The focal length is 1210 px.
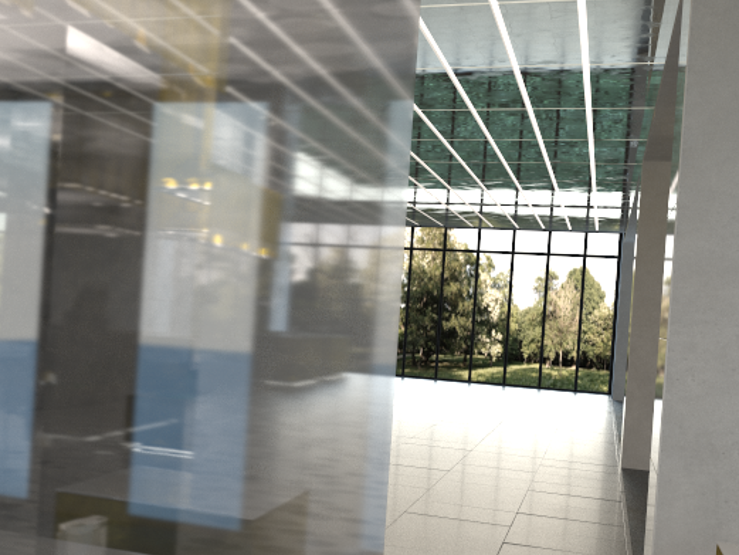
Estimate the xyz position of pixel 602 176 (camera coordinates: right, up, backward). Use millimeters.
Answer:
(5044, 2295, -31072)

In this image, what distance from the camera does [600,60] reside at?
57.8 feet

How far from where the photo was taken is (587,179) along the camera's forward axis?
104ft

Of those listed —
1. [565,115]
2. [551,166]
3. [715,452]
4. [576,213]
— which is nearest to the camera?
[715,452]

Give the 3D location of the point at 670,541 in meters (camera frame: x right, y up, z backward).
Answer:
(2.08, -1.95, -9.95)

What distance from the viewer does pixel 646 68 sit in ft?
59.6

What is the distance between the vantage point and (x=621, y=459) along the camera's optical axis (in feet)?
77.2

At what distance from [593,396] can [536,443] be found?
67.5 feet

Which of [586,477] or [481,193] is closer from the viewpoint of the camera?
[586,477]

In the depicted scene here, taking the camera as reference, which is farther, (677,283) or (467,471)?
(467,471)

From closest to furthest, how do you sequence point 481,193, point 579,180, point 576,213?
1. point 579,180
2. point 481,193
3. point 576,213

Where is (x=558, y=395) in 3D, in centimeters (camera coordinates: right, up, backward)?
(610, -410, -4582)

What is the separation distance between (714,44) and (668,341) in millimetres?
2175

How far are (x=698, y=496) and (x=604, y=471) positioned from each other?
12.8m

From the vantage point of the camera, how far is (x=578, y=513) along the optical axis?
17219 mm

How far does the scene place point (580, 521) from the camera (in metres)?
16.5

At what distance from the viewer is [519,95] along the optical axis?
2037cm

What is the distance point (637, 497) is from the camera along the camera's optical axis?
64.1ft

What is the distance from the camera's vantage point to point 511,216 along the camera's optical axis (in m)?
43.5

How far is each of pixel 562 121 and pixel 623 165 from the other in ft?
20.6

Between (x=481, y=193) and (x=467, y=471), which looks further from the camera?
(x=481, y=193)

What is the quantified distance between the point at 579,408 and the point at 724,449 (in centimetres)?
2996

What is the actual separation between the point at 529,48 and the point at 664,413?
312 inches
